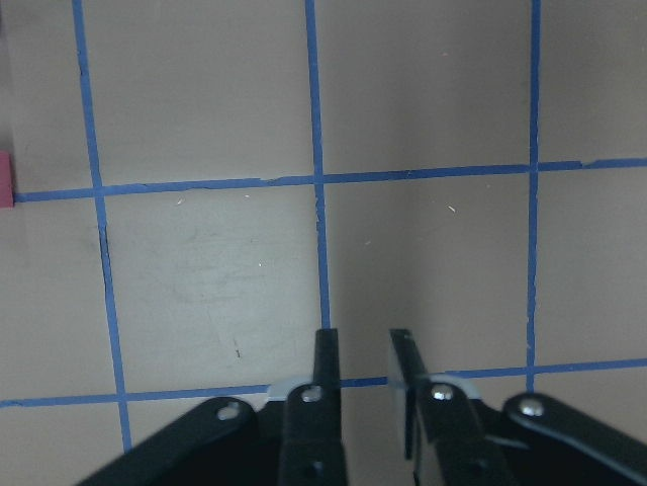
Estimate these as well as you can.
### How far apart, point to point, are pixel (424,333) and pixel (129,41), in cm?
Roughly 45.5 cm

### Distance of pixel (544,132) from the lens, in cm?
Roughly 52.6 cm

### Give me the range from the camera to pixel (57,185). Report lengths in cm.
Roughly 51.4 cm

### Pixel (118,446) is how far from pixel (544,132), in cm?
Roughly 61.2 cm

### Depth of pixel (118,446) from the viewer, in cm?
Roughly 56.2 cm

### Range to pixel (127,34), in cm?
Roughly 49.4 cm

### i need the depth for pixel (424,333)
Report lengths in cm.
Roughly 55.6 cm

